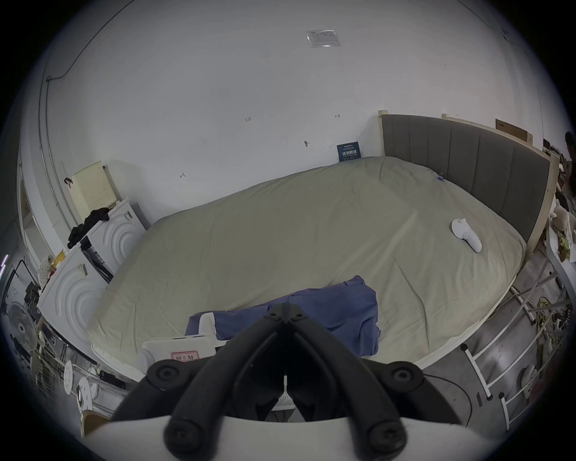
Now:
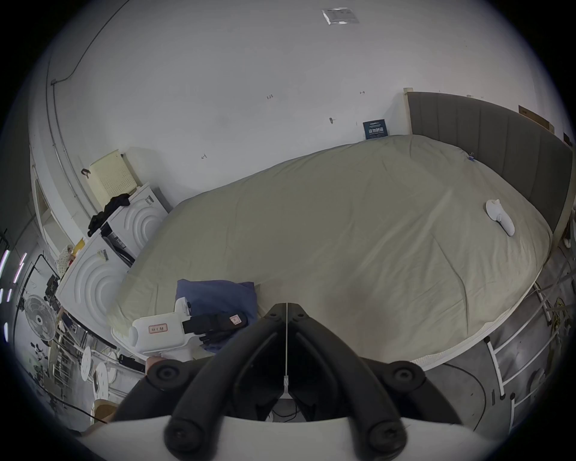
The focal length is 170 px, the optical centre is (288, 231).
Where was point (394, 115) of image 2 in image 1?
[368, 137]
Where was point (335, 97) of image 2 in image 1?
[311, 121]
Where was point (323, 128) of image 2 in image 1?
[298, 151]
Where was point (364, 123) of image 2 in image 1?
[338, 146]
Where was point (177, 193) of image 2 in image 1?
[155, 210]
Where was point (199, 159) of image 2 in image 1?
[178, 178]
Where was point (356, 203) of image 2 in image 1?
[323, 228]
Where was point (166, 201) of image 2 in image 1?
[145, 218]
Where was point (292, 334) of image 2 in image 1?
on the gripper
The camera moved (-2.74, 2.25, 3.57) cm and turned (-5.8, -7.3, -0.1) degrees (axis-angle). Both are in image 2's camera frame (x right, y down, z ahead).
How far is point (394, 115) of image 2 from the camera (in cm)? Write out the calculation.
In image 1: (368, 137)
Lens distortion: too large to triangulate
Depth ≈ 89.4 cm
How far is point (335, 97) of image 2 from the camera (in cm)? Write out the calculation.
In image 1: (311, 121)
Lens distortion: too large to triangulate
Depth ≈ 88.0 cm
